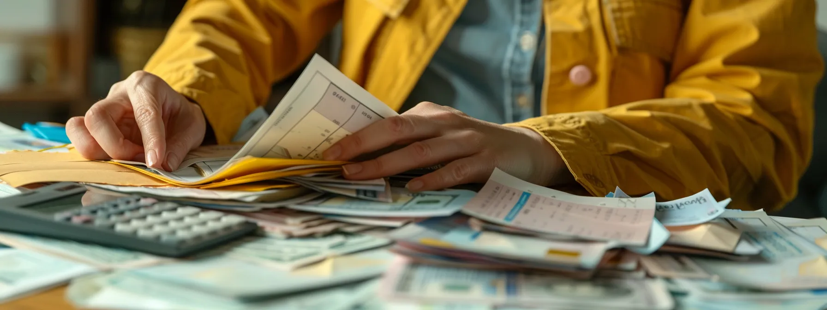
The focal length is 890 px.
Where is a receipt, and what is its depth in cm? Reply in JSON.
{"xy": [561, 211], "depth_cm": 62.4}
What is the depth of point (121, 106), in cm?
78.0
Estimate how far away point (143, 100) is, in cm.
76.0
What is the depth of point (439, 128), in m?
0.720
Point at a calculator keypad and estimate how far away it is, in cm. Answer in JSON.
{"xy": [154, 220], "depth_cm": 55.8}
